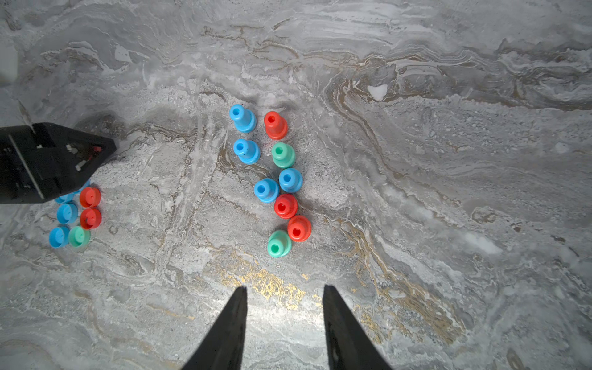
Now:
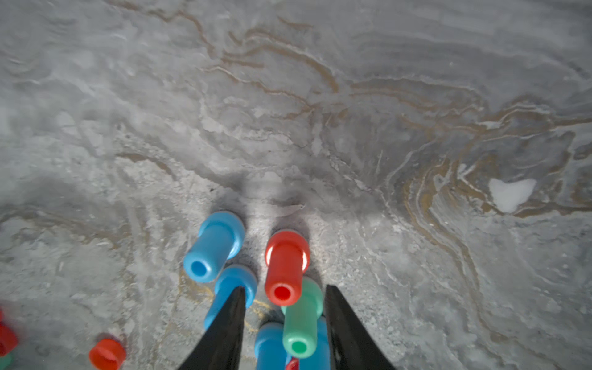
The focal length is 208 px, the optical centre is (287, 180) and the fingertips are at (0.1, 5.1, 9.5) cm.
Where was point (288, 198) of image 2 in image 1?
[278, 105]
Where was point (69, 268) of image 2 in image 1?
[155, 159]
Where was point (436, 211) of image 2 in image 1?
[347, 103]
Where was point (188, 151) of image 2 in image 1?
[234, 88]
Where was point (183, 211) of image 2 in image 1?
[226, 117]
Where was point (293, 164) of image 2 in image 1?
[280, 88]
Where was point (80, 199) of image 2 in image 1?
[175, 116]
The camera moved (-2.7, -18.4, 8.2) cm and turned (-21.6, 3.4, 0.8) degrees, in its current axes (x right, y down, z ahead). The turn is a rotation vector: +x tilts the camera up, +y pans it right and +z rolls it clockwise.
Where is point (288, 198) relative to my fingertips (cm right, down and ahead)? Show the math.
Same point in image 1: (278, 105)
Lens distortion: small
With the camera's turn undone = (278, 105) rotated by (21.6, -3.4, -0.8) degrees = (260, -4)
Disparity in y = -4 − 198 = -202 px
Pixels from centre = -4 − 180 = -184 px
Depth = (focal length × move down − pixels from centre × move ahead) / disparity = (208 × (-18.4) − (-184) × 8.2) / (-202) = (-3827.2 − (-1508.8)) / (-202) = -2318.4 / (-202) = 11.5 cm
Right of the camera = (x − centre x) × depth / focal length = (288 − 287) × 11.5 / 208 = 0.1 cm
Down from the camera = (y − centre y) × depth / focal length = (198 − 180) × 11.5 / 208 = 1.0 cm
Offset = (right, down, depth) − fingertips = (0.1, 1.0, 11.5) − (0.1, 5.1, 9.5) = (0.0, -4.1, 2.0) cm
If I closed now, would that point be between the fingertips? no
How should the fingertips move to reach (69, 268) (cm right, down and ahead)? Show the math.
Same point in image 1: (155, 159)
Lens distortion: small
With the camera's turn undone = (155, 159) rotated by (21.6, -3.4, -0.8) degrees = (118, 72)
Disparity in y = 72 − 268 = -196 px
Pixels from centre = 72 − 180 = -108 px
Depth = (focal length × move down − pixels from centre × move ahead) / disparity = (208 × (-18.4) − (-108) × 8.2) / (-196) = (-3827.2 − (-885.6)) / (-196) = -2941.6 / (-196) = 15.0 cm
Right of the camera ≈ -15.8 cm
Down from the camera ≈ 5.9 cm
Offset = (right, down, depth) − fingertips = (-15.8, 5.9, 15.0) − (0.1, 5.1, 9.5) = (-15.9, 0.8, 5.5) cm
If I closed now, would that point be between the fingertips? no
